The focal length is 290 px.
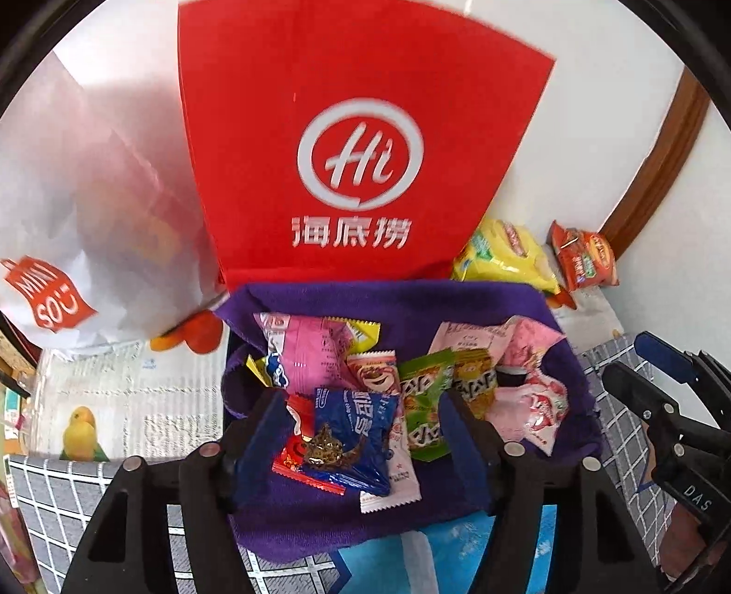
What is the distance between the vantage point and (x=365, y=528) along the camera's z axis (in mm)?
135

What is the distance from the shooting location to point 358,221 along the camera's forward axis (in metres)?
0.216

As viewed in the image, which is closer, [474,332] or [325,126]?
[325,126]

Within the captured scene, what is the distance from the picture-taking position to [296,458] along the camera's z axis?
6.53 inches

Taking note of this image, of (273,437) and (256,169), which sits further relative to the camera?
(256,169)

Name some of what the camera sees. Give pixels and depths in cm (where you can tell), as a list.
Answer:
- green packet [422,396]: 18.8 cm
- white plastic bag [87,206]
- purple cloth [412,303]: 27.9 cm
- blue cookie packet [357,415]: 15.2 cm
- grey checked tablecloth [55,489]

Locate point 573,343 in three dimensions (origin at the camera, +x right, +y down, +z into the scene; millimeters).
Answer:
(276, 55, 302)

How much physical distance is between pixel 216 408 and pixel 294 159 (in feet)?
0.655

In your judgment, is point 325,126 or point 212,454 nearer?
point 212,454

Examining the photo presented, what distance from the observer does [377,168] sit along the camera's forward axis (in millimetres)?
181

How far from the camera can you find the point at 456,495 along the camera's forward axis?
0.554ft

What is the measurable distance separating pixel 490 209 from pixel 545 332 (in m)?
0.208

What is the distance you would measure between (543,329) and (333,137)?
0.800ft

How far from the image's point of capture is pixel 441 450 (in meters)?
0.175

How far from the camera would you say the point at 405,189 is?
19.9 centimetres

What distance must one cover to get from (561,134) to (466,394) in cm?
36.5

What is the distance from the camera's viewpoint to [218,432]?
0.188m

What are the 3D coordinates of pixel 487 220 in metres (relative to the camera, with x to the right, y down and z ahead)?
(0.163, -0.105, 0.351)
